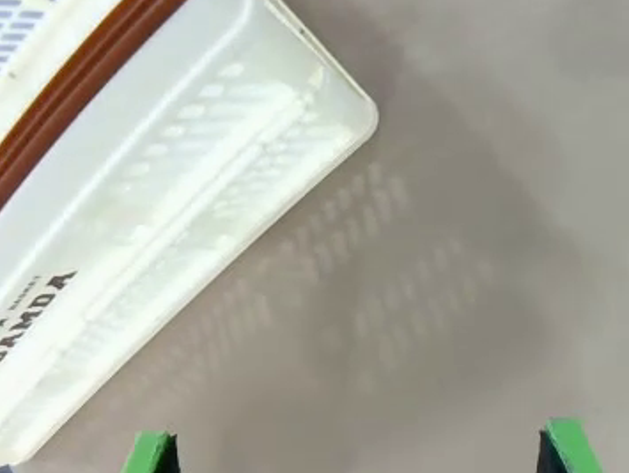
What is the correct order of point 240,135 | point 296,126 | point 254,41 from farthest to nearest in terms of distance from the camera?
point 296,126, point 240,135, point 254,41

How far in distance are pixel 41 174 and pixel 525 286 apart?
244mm

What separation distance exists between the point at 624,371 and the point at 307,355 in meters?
0.179

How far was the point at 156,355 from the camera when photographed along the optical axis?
0.409m

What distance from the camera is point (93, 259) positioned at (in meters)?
0.284

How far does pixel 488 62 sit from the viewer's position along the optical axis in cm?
34.1

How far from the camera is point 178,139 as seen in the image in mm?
243

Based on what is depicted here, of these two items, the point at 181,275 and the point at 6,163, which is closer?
the point at 6,163

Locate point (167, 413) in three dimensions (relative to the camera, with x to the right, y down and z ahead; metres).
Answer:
(-0.098, 0.115, 0.405)

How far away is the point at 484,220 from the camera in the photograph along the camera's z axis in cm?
33.8

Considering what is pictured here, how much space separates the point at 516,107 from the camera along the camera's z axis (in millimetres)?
335

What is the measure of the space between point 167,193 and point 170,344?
0.159 m

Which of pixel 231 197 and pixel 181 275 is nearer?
pixel 231 197

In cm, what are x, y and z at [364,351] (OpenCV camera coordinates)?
(2.8, 6.5, 35.9)

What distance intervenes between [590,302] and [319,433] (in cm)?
17.2

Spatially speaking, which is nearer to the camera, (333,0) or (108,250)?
(108,250)

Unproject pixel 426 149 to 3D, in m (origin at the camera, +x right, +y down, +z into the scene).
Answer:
(0.062, -0.049, 0.352)

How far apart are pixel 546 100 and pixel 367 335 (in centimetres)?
16.5

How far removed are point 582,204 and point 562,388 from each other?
0.099m

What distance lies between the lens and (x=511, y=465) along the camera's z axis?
12.77 inches

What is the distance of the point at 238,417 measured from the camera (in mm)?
386

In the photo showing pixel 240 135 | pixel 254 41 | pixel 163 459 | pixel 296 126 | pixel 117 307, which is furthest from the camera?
pixel 117 307

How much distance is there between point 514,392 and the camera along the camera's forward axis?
0.327 metres
